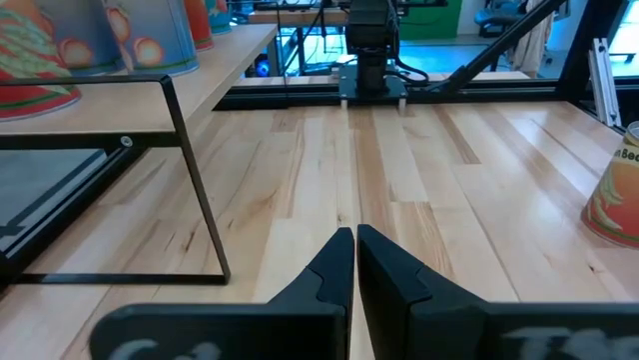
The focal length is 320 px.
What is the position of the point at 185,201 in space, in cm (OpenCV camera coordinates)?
(-16.5, 2.1, 38.7)

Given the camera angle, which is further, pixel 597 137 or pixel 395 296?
pixel 597 137

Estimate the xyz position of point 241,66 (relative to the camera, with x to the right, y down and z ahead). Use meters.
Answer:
(-0.086, -0.123, 0.338)

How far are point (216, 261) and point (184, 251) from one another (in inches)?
1.52

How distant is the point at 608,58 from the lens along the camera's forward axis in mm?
538

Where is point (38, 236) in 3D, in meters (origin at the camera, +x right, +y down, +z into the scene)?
(-0.286, 0.053, 0.322)

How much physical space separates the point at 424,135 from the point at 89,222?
46.2 cm

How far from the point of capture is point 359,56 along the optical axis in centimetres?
58.1

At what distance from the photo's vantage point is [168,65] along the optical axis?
0.951ft

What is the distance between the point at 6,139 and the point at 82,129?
49 millimetres

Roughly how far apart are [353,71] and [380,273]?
66.9 centimetres

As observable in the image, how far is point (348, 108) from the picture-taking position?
60.3 cm

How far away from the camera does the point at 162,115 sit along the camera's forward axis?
8.76 inches

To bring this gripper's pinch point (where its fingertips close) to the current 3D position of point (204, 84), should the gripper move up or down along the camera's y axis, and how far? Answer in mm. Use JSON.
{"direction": "up", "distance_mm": 105}

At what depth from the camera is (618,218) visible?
29.9 cm

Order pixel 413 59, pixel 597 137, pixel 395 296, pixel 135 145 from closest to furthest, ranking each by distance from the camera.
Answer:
pixel 395 296
pixel 135 145
pixel 597 137
pixel 413 59

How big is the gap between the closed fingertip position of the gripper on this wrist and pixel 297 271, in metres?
0.20

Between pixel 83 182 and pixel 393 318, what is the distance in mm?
452

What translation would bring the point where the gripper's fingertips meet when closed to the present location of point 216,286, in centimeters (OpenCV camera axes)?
(-10.4, 7.2, 17.6)

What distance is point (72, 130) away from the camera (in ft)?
0.69

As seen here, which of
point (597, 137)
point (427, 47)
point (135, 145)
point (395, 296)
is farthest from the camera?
point (427, 47)

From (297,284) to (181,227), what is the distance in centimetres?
32.1

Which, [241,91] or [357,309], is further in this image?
[241,91]

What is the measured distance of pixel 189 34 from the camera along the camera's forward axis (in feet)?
0.98

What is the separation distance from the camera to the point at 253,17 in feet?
5.38

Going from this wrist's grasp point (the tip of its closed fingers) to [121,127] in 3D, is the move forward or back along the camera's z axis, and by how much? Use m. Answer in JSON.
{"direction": "forward", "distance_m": 0.101}

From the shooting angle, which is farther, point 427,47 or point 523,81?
point 427,47
